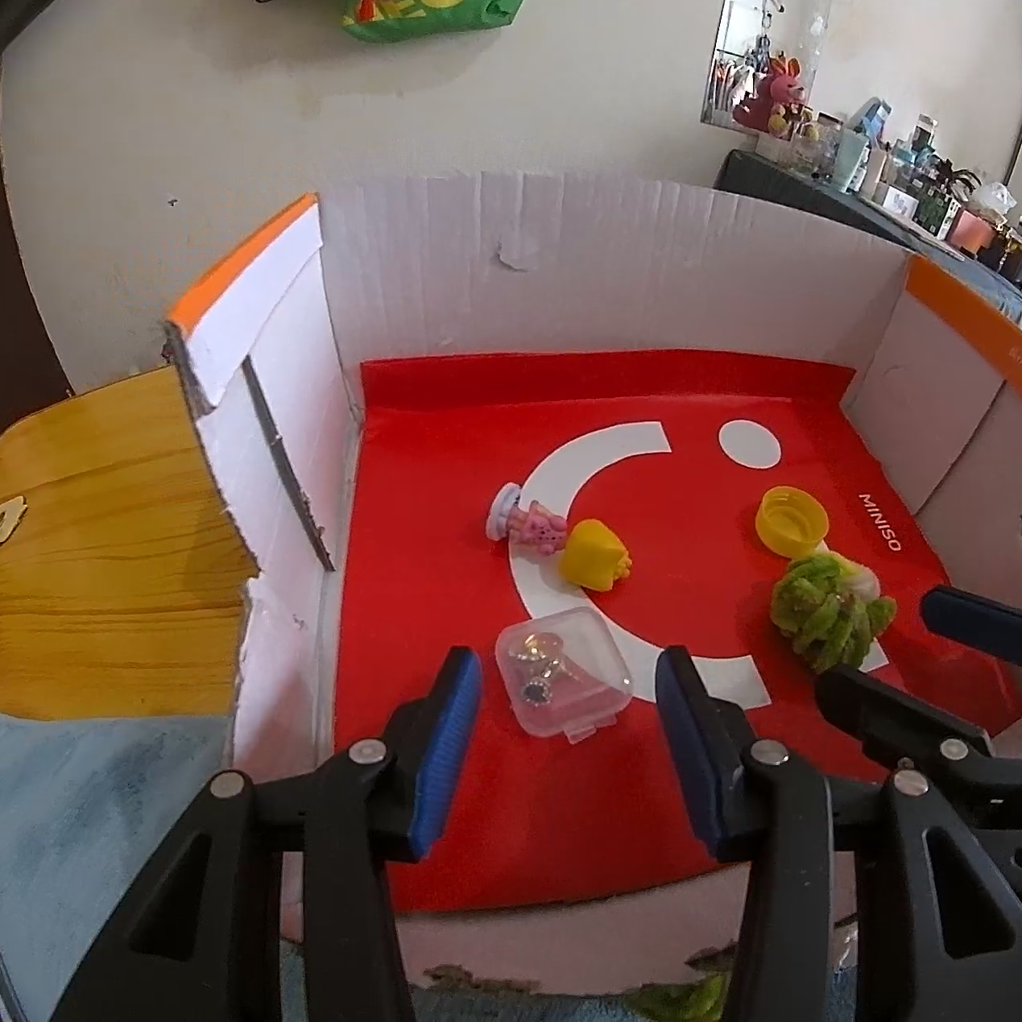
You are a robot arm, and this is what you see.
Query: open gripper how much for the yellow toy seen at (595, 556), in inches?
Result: 0.9 in.
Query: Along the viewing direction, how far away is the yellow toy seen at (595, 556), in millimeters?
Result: 159 mm.
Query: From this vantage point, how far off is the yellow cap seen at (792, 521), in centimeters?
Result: 18.6 cm.
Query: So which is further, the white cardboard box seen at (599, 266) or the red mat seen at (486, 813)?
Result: The white cardboard box.
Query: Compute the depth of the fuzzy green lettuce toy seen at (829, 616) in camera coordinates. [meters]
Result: 0.138 m.
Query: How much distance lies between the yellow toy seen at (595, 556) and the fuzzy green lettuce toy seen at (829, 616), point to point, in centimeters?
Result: 7.8 cm.
